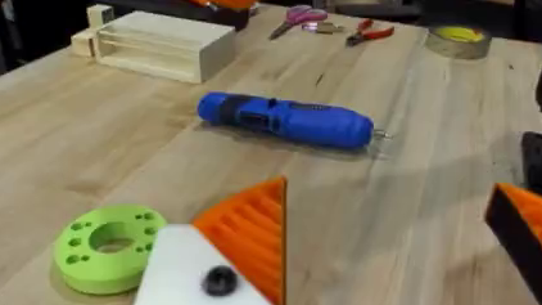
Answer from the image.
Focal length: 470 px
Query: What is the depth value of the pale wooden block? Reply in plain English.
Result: Around 677 millimetres.
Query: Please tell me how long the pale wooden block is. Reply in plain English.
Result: 208 millimetres or so.
